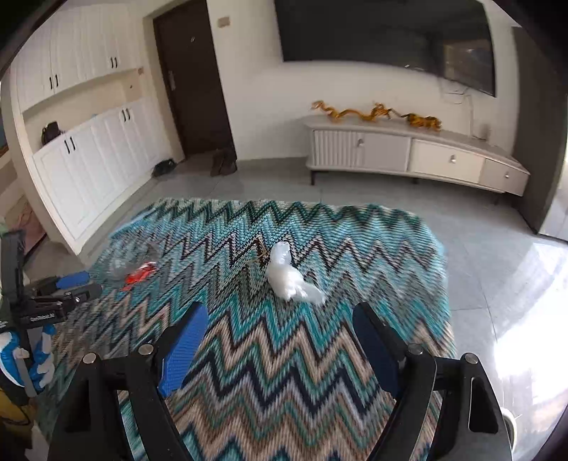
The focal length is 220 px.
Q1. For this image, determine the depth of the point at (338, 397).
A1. 6.1 in

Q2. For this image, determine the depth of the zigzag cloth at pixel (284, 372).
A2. 7.1 in

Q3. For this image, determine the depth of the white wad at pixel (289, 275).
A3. 8.9 in

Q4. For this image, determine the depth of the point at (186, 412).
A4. 6.0 in

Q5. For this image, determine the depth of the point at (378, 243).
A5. 11.2 in

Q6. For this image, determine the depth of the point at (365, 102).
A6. 43.4 in

